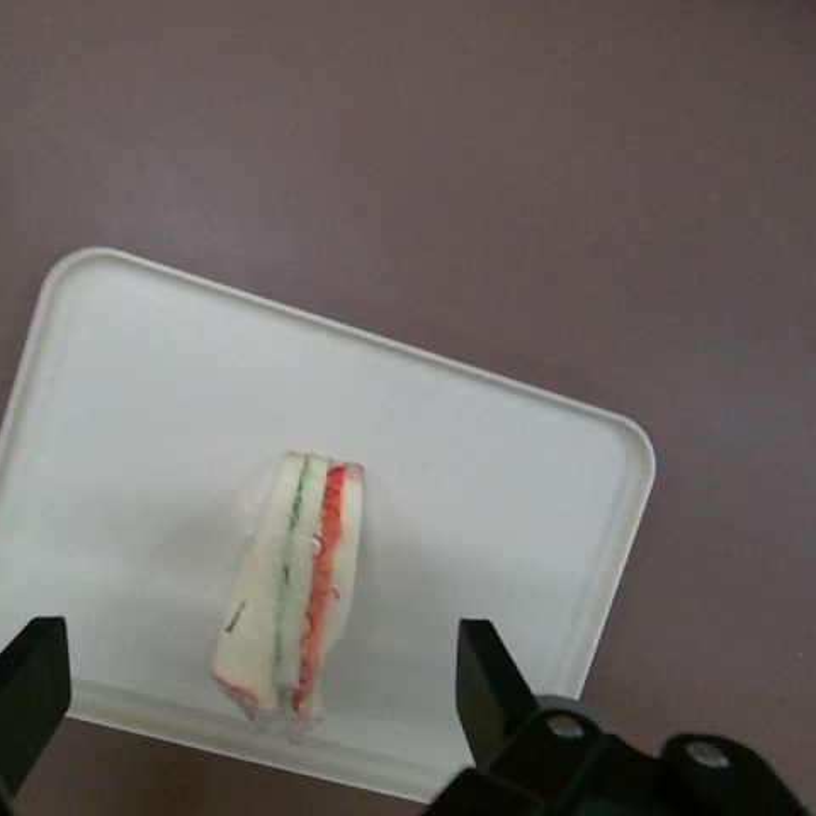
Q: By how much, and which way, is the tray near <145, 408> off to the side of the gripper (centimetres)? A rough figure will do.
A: 9 cm left
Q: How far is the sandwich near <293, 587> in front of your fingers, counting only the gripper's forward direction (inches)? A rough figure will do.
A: about 8 in
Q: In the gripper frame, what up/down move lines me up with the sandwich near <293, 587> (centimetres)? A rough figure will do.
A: 8 cm down
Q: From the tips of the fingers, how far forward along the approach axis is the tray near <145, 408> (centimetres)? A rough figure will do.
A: about 23 cm
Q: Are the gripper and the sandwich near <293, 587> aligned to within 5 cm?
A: nope
